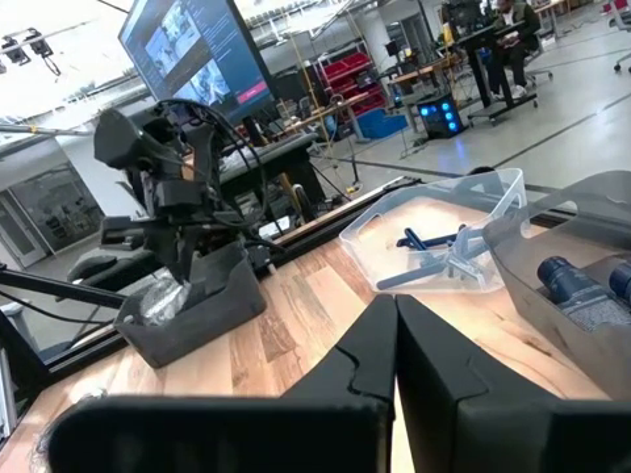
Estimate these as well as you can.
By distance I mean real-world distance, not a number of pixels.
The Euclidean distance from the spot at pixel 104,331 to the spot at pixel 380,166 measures 3.073 meters.
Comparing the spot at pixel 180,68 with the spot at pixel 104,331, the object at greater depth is the spot at pixel 180,68.
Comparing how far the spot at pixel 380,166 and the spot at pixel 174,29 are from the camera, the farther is the spot at pixel 380,166.
